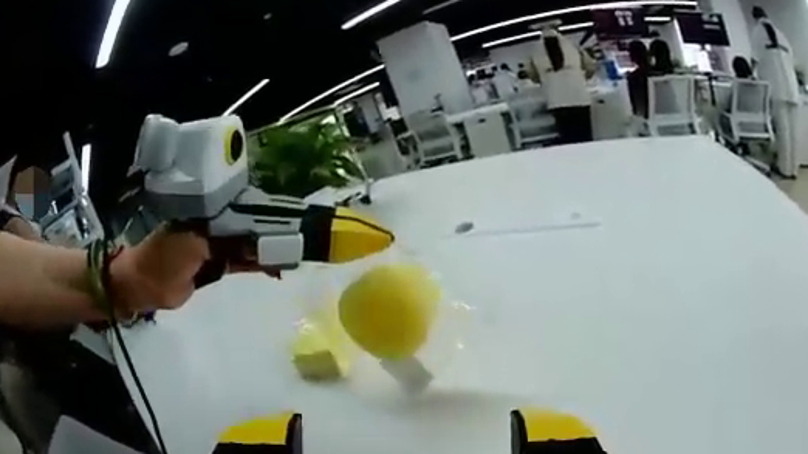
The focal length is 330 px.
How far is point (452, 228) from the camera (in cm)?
63.0
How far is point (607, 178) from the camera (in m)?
0.59
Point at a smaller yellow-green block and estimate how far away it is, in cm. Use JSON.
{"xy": [318, 358], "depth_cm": 35.5}
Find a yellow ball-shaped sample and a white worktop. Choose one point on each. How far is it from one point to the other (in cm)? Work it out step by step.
Yellow ball-shaped sample: at (389, 309), depth ≈ 25.1 cm
White worktop: at (652, 293), depth ≈ 28.8 cm
Difference in the image plane ≈ 28.7 cm
Depth difference = 28.8 - 25.1 = 3.7 cm
Straight-line distance = sqrt(difference in the image plane^2 + depth difference^2) = sqrt(28.7^2 + 3.7^2) = 28.9 cm
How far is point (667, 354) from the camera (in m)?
0.22
